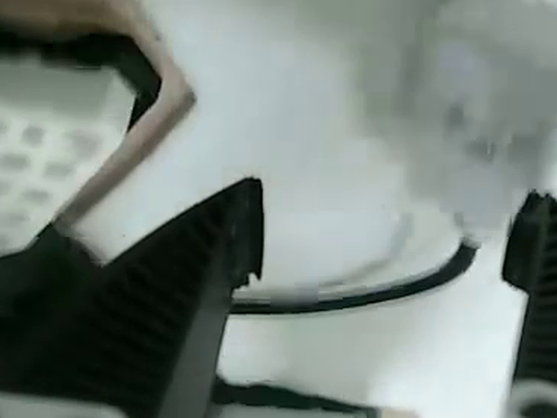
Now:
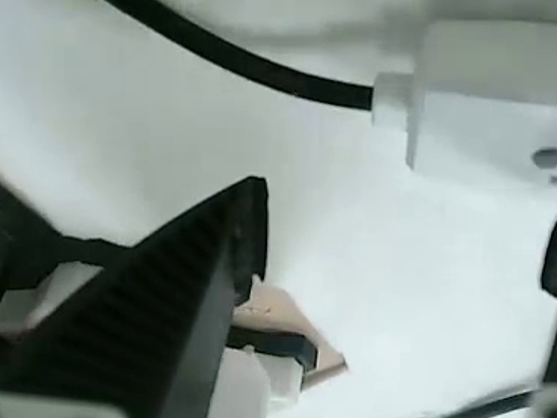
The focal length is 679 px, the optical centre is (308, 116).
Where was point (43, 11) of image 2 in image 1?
[302, 243]
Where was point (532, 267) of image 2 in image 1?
out of view
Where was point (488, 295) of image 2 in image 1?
out of view
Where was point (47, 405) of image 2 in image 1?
on the gripper
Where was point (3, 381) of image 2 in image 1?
on the gripper
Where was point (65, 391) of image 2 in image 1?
on the gripper
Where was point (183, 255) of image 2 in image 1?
on the gripper
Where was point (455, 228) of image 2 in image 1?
out of view
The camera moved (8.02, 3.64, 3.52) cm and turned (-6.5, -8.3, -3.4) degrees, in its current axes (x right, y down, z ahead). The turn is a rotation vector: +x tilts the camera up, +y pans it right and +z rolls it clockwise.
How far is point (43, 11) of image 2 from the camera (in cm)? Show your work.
Match in image 1: (302, 243)
Lens distortion: small
With the camera's turn undone = (302, 243) rotated by (6.5, 8.3, 3.4) degrees = (395, 168)
Disparity in x = 395 − 43 = 352 px
Pixels from centre = 395 − 308 = 87 px
Depth = (focal length × move right − pixels from centre × move ahead) / disparity = (679 × 8.02 − 87 × 3.52) / 352 = (5445.58 − 306.24) / 352 = 5139.34 / 352 = 14.6 cm
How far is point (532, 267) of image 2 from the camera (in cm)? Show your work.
Match in image 1: out of view, so can't triangulate
Depth ≈ 18.8 cm
